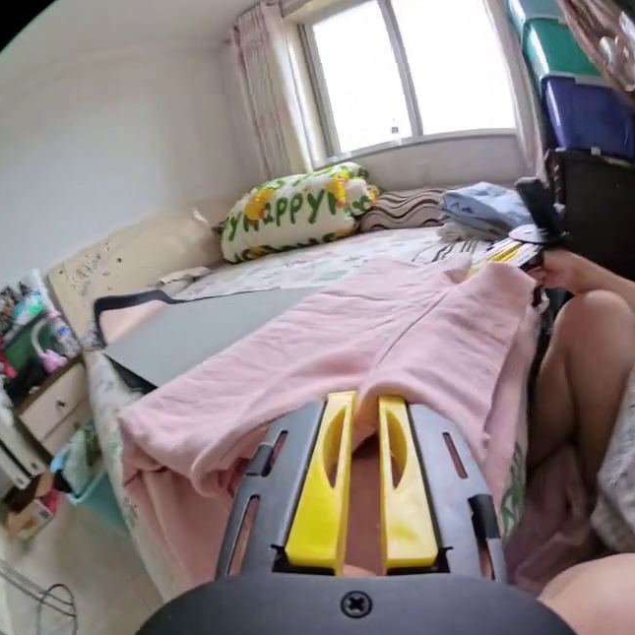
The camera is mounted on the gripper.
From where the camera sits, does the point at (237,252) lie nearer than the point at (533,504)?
No
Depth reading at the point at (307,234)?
Around 1.93 metres
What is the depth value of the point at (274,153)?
Around 2.46 metres
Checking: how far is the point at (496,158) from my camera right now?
Around 1.49 metres
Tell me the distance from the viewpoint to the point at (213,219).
Around 2.61 metres
